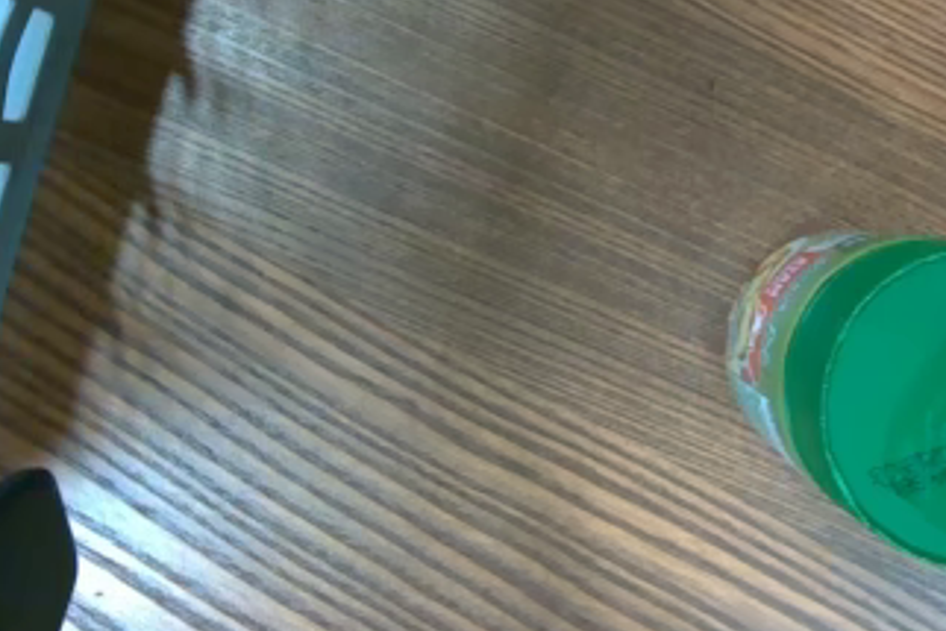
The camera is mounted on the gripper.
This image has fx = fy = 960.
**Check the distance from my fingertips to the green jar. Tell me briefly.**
About 12.3 centimeters straight-line.

